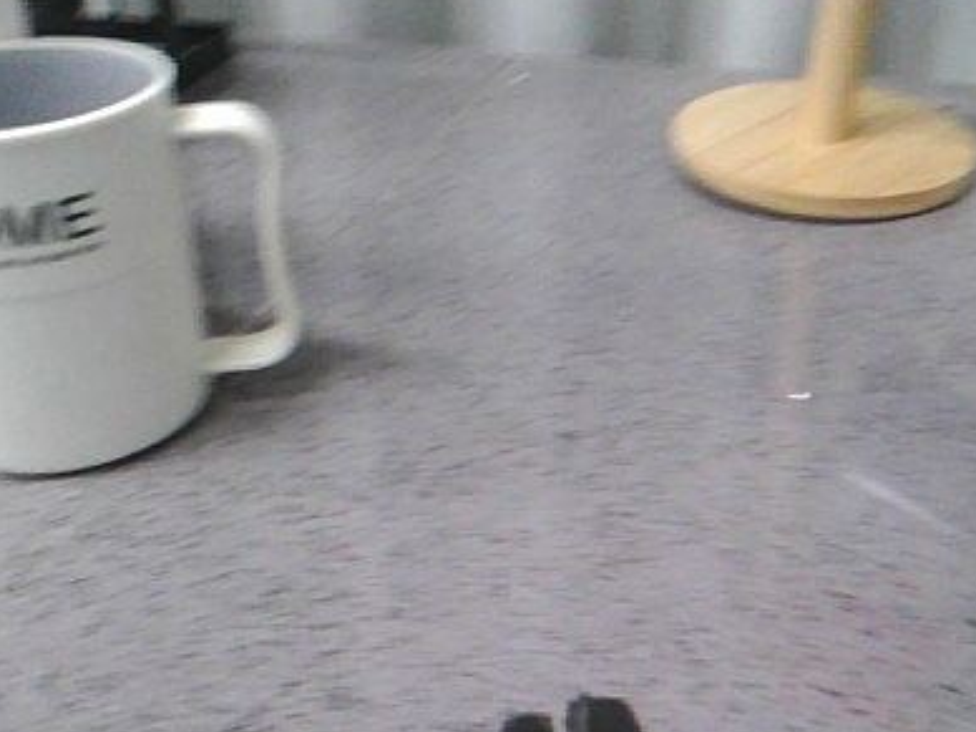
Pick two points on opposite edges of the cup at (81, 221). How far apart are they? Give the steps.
Actual size ≈ 11.3 cm
Endpoints: (15, 40), (162, 440)
Size in pixels = √((162 - 15)² + (440 - 40)²) = 426 px
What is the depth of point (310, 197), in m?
0.503
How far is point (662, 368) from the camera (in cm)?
38.2
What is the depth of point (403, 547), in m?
0.308
